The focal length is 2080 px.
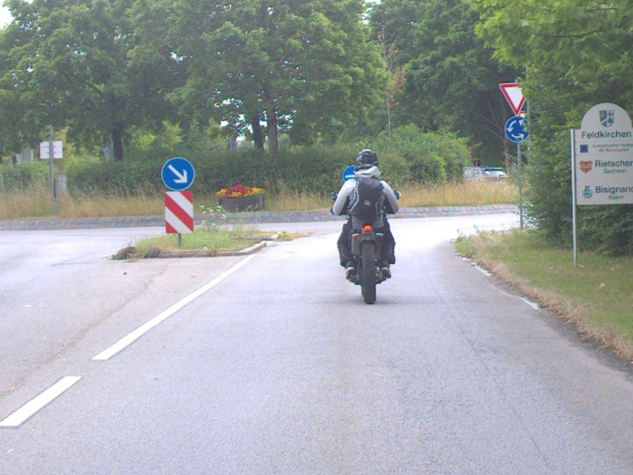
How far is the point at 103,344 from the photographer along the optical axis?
722 inches

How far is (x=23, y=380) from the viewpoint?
15034 millimetres

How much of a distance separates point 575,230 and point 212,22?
2524cm

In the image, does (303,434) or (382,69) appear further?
(382,69)

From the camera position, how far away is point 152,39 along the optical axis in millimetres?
71969

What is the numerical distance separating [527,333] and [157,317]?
13.8 feet

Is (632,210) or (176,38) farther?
(176,38)

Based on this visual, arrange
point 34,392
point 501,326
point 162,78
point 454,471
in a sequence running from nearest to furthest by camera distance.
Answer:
point 454,471 < point 34,392 < point 501,326 < point 162,78

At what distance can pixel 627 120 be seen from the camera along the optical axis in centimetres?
3247

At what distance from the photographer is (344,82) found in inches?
2398

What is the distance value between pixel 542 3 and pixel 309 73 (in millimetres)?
39558

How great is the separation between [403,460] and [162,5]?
5272cm

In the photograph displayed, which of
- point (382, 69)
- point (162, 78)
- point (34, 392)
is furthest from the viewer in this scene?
point (162, 78)

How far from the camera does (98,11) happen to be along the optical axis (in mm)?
65724

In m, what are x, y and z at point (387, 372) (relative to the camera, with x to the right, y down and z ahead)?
(0.54, 1.01, 15.65)

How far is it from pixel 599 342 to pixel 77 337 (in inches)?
187

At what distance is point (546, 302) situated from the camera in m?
24.3

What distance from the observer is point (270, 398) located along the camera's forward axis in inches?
549

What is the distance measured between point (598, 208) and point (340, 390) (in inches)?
852

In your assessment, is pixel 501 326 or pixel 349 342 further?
pixel 501 326

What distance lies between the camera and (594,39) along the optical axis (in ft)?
101

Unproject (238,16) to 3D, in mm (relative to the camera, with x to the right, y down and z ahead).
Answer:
(-2325, -6518, 61729)

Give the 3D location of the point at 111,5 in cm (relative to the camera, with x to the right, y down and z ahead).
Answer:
(-685, -772, 6959)
